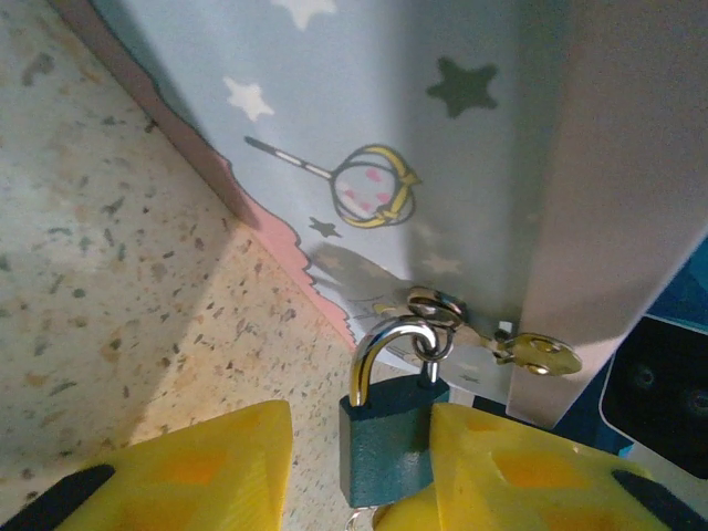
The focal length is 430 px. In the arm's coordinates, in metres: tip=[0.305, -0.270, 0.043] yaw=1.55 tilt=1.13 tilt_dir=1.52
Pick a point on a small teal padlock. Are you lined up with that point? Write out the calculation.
Small teal padlock: at (387, 448)
Spot straight below the gripper: (359, 423)
Error right in the image ~ 0.000 m
Error up in the image ~ -0.004 m
Image right, in the arm's axes = (cos(yaw), sin(yaw)) = (cos(1.55), sin(1.55)) = (0.021, 1.000)
Image up, in the arm's axes = (-sin(yaw), cos(yaw)) = (-1.000, 0.021)
Move = error right * image right + error up * image up = 0.000 * (0.021, 1.000) + (-0.004) * (-1.000, 0.021) = (0.004, 0.000) m
New position = tip + move = (0.305, -0.270) + (0.004, 0.000) = (0.309, -0.270) m
Distance to move = sqrt(0.004**2 + 0.000**2) = 0.004 m
Lined up (within 0.02 m)? 0.004 < 0.02, so yes
